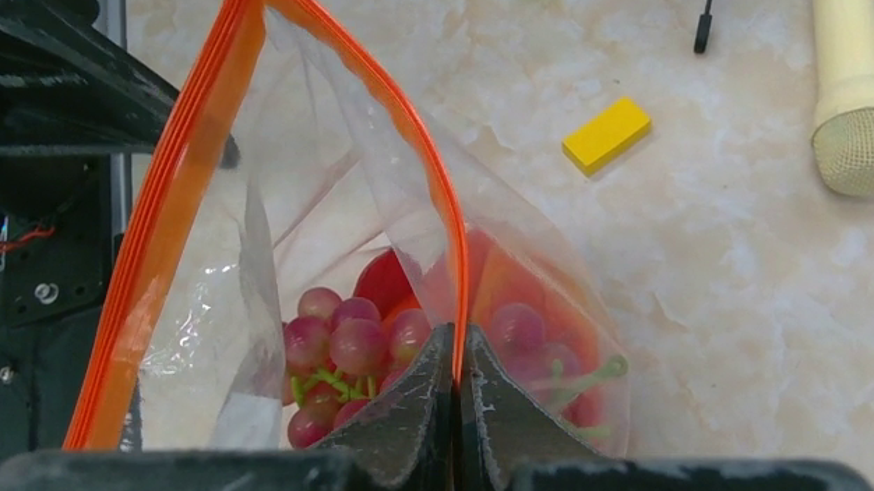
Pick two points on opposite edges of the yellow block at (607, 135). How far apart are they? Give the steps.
Physical span ≈ 5.4 cm
Endpoints: (573, 161), (643, 110)
Span in pixels = sqrt((643 - 573)^2 + (161 - 110)^2) = 87 px
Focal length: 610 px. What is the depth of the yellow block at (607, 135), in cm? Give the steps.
Depth = focal length * physical span / span in pixels = 610 * 5.4 / 87 = 37.9 cm
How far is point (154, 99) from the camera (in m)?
0.140
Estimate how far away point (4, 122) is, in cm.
16.0
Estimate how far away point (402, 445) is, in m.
0.078
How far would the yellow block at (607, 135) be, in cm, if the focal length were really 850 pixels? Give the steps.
Depth = focal length * physical span / span in pixels = 850 * 5.4 / 87 = 52.8 cm
